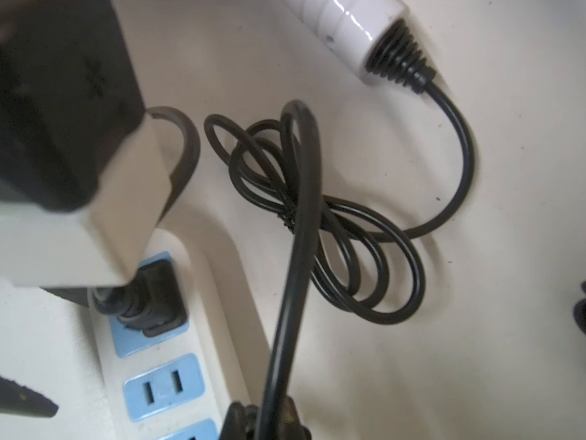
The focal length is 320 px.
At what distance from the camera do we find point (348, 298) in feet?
0.48

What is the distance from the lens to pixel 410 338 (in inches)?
5.83

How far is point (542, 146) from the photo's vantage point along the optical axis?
0.547ft

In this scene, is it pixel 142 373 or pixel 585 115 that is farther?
pixel 585 115

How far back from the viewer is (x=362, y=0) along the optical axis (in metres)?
0.16

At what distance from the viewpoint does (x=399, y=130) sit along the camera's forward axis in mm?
171

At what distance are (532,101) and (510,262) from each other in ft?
0.24

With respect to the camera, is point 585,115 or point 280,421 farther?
point 585,115

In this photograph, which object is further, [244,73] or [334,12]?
[244,73]

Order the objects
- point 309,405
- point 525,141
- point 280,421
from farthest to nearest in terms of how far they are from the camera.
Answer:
point 525,141 > point 309,405 > point 280,421

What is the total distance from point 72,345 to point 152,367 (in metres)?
0.06

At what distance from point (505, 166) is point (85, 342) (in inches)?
8.71

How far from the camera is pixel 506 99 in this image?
0.567ft

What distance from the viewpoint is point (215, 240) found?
0.526ft

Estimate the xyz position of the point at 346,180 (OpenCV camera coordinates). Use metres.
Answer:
(0.025, -0.018, 0.166)

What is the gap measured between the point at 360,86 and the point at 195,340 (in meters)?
0.14

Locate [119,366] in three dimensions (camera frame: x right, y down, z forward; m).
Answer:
(-0.073, 0.058, 0.124)

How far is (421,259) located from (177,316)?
10.9 cm

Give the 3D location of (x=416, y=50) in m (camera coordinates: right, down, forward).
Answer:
(0.055, -0.072, 0.162)

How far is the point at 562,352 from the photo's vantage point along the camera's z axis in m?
0.15

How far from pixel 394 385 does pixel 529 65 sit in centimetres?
15.7

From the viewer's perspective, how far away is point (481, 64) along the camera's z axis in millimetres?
178

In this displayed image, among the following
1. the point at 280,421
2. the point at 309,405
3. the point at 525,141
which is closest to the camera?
the point at 280,421
